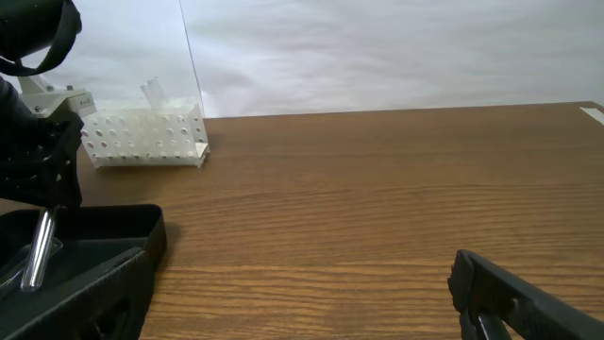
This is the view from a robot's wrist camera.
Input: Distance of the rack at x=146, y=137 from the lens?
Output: About 45.7 cm from the camera.
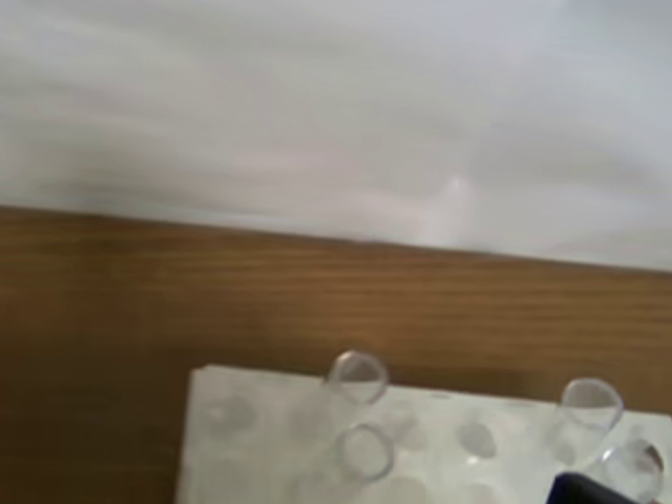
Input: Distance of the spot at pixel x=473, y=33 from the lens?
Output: About 29.9 cm from the camera.
